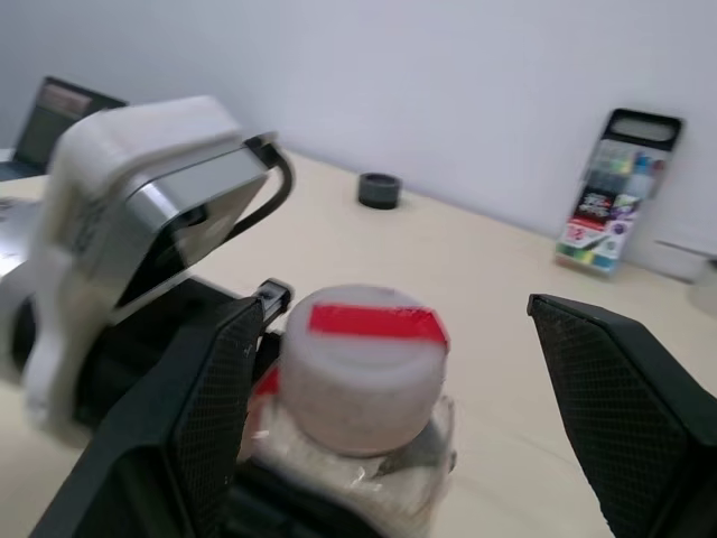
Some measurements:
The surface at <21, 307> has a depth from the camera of 13.4 cm.
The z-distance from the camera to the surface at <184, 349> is 7.3 cm.
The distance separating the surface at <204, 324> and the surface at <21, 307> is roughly 9.2 cm.
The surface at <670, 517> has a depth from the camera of 6.2 cm.
